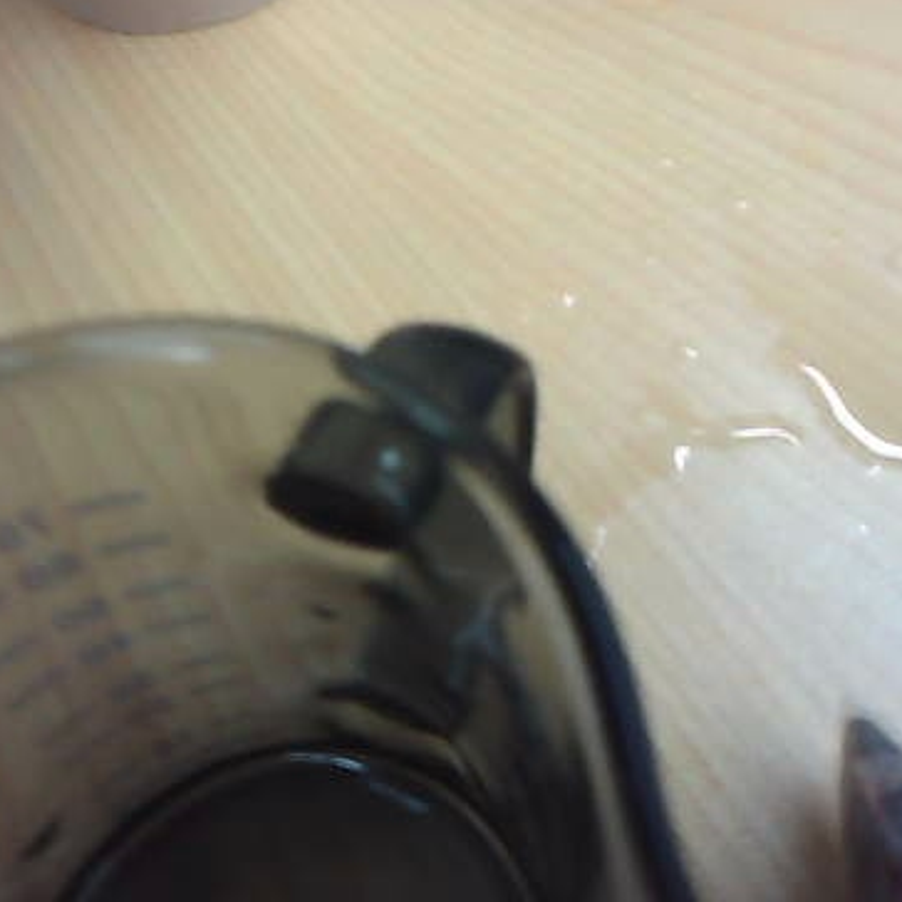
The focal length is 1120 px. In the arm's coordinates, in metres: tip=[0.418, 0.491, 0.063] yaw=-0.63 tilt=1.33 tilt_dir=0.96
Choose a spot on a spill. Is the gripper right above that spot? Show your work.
Spill: at (885, 558)
Spot straight below the gripper: (416, 815)
Offset right in the image ≈ 0.049 m
Offset up in the image ≈ 0.027 m
Image right, in the arm's axes = (cos(yaw), sin(yaw)) = (cos(-0.63), sin(-0.63)) = (0.808, -0.589)
Image up, in the arm's axes = (-sin(yaw), cos(yaw)) = (0.589, 0.808)
Move = offset right × image right + offset up × image up = 0.049 × (0.808, -0.589) + 0.027 × (0.589, 0.808) = (0.055, -0.007) m
Target = tip + move = (0.418, 0.491) + (0.055, -0.007) = (0.473, 0.484) m
Length of the move = √(0.055² + (-0.007)²) = 0.055 m
Lined up (within 0.02 m)? 0.055 ≥ 0.02, so no
